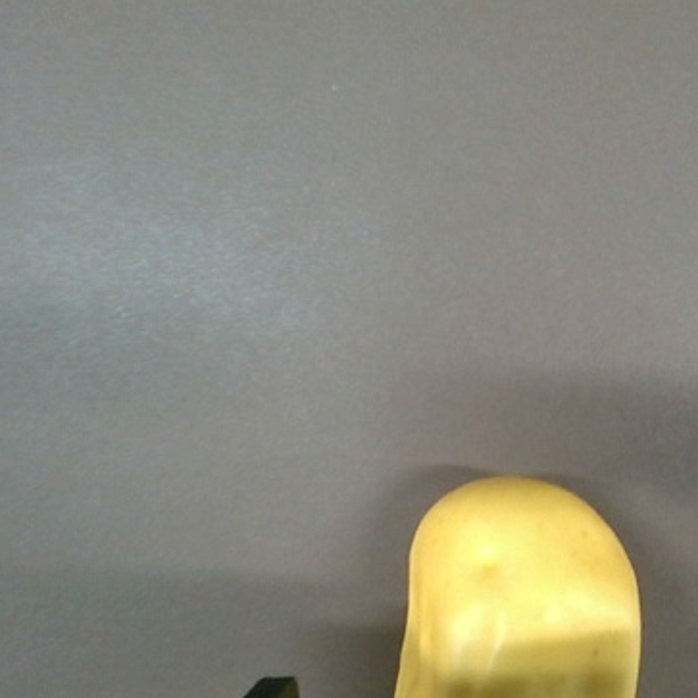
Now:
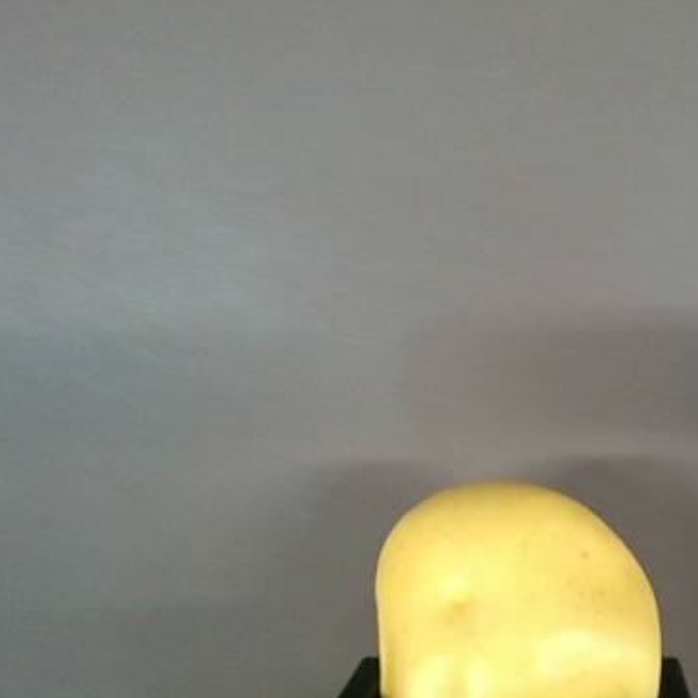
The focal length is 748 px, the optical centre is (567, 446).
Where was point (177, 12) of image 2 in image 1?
[524, 154]
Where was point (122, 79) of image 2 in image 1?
[461, 206]
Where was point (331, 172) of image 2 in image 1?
[638, 314]
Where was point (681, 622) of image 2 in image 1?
out of view
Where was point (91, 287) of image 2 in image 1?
[395, 391]
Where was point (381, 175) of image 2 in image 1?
[682, 323]
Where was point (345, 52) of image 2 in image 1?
[668, 209]
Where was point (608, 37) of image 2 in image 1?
out of view
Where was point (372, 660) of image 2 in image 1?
on the gripper
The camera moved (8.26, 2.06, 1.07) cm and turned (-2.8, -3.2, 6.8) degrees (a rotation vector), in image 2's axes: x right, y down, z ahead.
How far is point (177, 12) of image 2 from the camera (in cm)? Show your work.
Same point in image 1: (524, 154)
Lens distortion: small
With the camera's turn undone = (524, 154) rotated by (2.8, 3.2, -6.8) degrees = (528, 117)
Shift in x = 528 - 177 = 351 px
Pixels from centre = 528 - 567 = -39 px
Depth = (focal length * move right - pixels from centre * move ahead) / shift = (748 * 8.26 - (-39) * 1.07) / 351 = (6178.48 - (-41.73)) / 351 = 6220.21 / 351 = 17.7 cm
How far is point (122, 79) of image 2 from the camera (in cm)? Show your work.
Same point in image 1: (461, 206)
Lens distortion: small
With the camera's turn undone = (461, 206) rotated by (2.8, 3.2, -6.8) degrees = (472, 179)
Shift in x = 472 - 122 = 350 px
Pixels from centre = 472 - 567 = -95 px
Depth = (focal length * move right - pixels from centre * move ahead) / shift = (748 * 8.26 - (-95) * 1.07) / 350 = (6178.48 - (-101.65)) / 350 = 6280.13 / 350 = 17.9 cm
